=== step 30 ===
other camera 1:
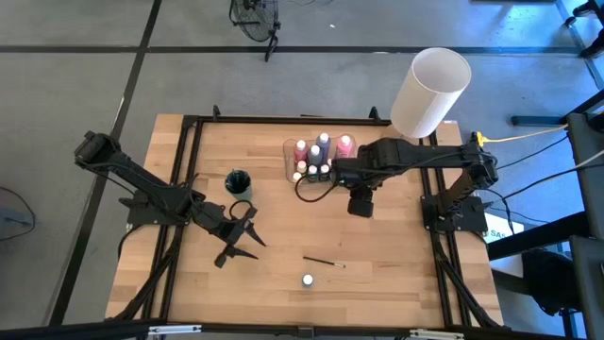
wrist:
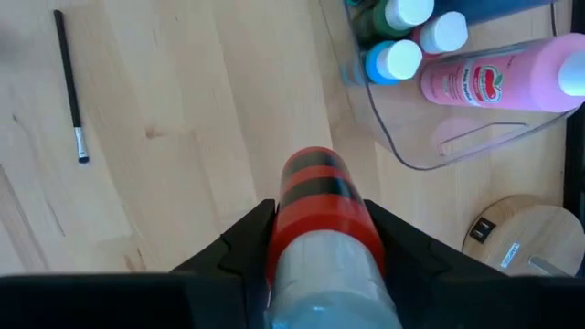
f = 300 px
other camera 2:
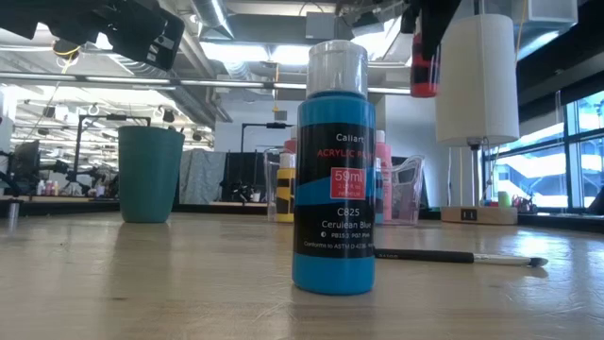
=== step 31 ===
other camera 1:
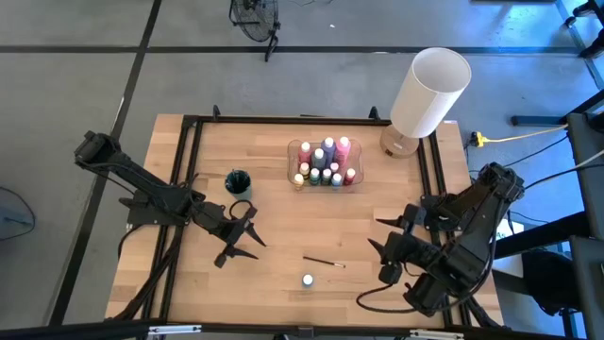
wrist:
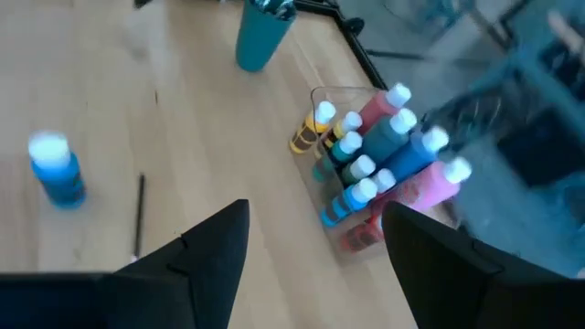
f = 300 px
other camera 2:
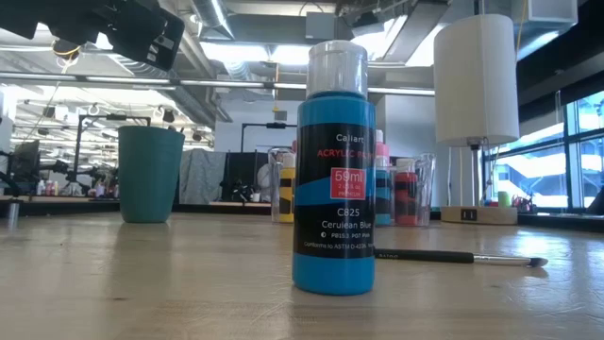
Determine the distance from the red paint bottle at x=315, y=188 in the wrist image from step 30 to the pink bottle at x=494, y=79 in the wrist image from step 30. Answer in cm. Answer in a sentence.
The 3D distance between the red paint bottle at x=315, y=188 in the wrist image from step 30 and the pink bottle at x=494, y=79 in the wrist image from step 30 comes to 20.7 cm.
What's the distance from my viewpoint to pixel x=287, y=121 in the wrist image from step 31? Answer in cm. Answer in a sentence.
The distance from the camera to pixel x=287, y=121 in the wrist image from step 31 comes out to 52.7 cm.
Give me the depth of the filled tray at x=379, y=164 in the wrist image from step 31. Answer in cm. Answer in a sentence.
Measured from the camera, the filled tray at x=379, y=164 in the wrist image from step 31 is 43.7 cm away.
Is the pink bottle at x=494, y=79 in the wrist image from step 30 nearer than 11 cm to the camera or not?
No
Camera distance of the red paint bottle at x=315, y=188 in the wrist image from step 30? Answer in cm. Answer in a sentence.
The depth of the red paint bottle at x=315, y=188 in the wrist image from step 30 is 9.0 cm.
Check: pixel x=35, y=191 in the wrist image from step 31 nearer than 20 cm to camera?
No
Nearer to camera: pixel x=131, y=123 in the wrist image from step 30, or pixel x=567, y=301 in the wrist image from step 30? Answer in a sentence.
Between pixel x=567, y=301 in the wrist image from step 30 and pixel x=131, y=123 in the wrist image from step 30, the nearer to the camera turns out to be pixel x=567, y=301 in the wrist image from step 30.
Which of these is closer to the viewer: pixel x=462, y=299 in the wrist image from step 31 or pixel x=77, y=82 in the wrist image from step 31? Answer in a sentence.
Between pixel x=462, y=299 in the wrist image from step 31 and pixel x=77, y=82 in the wrist image from step 31, the one more in the foreground is pixel x=462, y=299 in the wrist image from step 31.
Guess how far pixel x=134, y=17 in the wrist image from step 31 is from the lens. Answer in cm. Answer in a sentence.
The distance from the camera to pixel x=134, y=17 in the wrist image from step 31 comes out to 50.3 cm.
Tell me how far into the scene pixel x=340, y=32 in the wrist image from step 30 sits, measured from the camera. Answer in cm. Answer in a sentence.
Pixel x=340, y=32 in the wrist image from step 30 sits 30.0 cm from the camera.
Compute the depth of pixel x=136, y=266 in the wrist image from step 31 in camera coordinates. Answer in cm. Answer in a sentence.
The z-distance from the camera to pixel x=136, y=266 in the wrist image from step 31 is 6.1 cm.
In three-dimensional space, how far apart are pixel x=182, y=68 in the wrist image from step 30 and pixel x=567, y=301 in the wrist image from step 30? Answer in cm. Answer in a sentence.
Taking depth into account, pixel x=182, y=68 in the wrist image from step 30 and pixel x=567, y=301 in the wrist image from step 30 are 31.0 cm apart.
